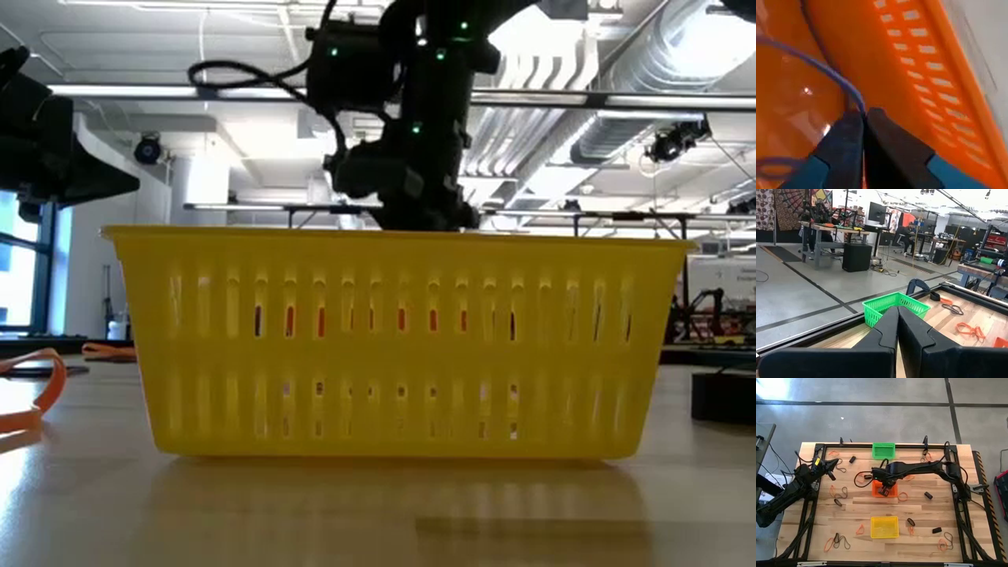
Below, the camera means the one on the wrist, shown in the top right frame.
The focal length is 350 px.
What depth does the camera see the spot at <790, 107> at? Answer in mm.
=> It's 167mm away.
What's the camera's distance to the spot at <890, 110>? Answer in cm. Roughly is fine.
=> About 17cm.
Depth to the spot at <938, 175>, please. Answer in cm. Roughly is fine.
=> Its depth is about 7cm.
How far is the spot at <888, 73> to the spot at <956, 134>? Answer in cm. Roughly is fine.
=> Roughly 4cm in a straight line.
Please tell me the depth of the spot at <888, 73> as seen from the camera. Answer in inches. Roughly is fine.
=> Roughly 7in from the viewpoint.
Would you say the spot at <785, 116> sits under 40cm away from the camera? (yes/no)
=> yes
